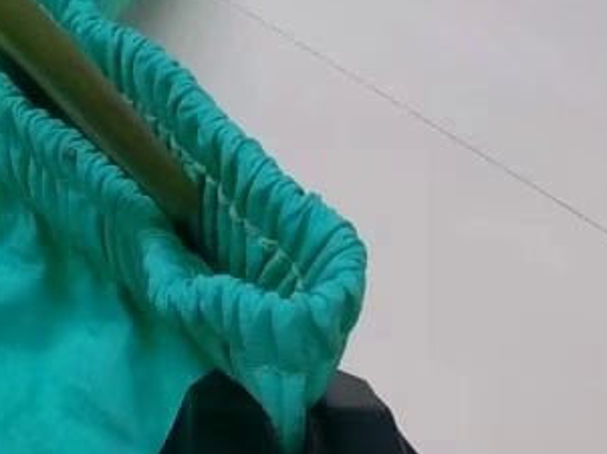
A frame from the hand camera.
**Question:** Please tell me whether the surface at (148, 368) or the surface at (301, 356) is farther from the camera.
**Answer:** The surface at (148, 368) is further away.

**Question:** Say whether the surface at (13, 204) sits closer to the lens than the surface at (309, 350) does.
**Answer:** no

**Question:** what is distance between the surface at (148, 368) and the surface at (309, 350)
**Answer:** Estimated: 0.037 metres.

**Question:** What's the depth to the surface at (200, 283)?
**Answer:** Its depth is about 0.080 metres.

**Question:** I'd like to know the distance between the surface at (200, 283) and the surface at (240, 208).
**Answer:** Estimated: 0.012 metres.

**Question:** For the log: distance between the surface at (13, 204) and the surface at (126, 194)?
**Answer:** Somewhere around 0.032 metres.

**Question:** Camera distance of the surface at (240, 208)?
**Answer:** 0.089 metres or so.

